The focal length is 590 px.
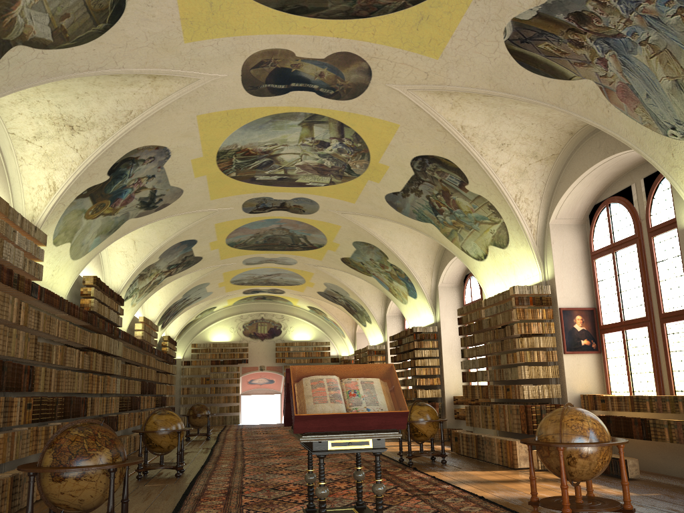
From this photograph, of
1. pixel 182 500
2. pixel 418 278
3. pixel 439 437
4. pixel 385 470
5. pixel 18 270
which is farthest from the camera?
pixel 418 278

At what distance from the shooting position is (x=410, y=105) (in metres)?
11.8

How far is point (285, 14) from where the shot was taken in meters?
9.28

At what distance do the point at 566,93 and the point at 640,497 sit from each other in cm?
633

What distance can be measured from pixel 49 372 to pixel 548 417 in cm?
953

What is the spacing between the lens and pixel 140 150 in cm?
1235

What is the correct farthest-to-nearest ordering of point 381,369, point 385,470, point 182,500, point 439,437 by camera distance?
1. point 439,437
2. point 385,470
3. point 182,500
4. point 381,369

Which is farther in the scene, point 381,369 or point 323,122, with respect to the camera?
point 323,122

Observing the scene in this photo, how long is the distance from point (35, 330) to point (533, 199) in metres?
10.6

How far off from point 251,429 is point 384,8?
920 inches

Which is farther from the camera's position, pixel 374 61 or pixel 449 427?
pixel 449 427

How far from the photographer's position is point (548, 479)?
35.1 feet

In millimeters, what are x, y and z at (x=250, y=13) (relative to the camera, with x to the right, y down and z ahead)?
(-1406, -3938, 9135)

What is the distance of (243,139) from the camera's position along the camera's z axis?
13.6 meters

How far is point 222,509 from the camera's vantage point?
28.3 feet

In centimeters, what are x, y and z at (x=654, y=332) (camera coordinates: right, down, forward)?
(590, 122, 1117)

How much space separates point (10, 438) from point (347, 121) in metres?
8.79

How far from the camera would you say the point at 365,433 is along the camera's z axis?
6.46 m

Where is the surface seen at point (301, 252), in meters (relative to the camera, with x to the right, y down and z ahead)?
(-1.68, -0.64, 24.61)

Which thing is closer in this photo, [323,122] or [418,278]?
[323,122]

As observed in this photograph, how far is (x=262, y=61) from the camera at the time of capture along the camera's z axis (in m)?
10.5

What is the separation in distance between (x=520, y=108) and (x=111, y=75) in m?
7.34

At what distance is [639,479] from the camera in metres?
10.5
